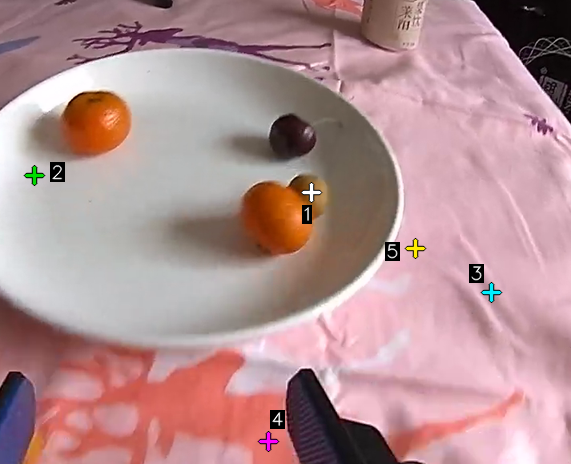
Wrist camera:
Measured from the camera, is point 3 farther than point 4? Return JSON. {"value": true}
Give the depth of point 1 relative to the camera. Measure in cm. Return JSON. {"value_cm": 27.0}
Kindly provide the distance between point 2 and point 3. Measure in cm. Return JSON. {"value_cm": 28.5}
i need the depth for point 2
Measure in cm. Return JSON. {"value_cm": 27.9}
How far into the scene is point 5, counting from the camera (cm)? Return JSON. {"value_cm": 28.4}
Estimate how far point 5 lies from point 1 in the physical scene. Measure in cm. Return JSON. {"value_cm": 7.1}
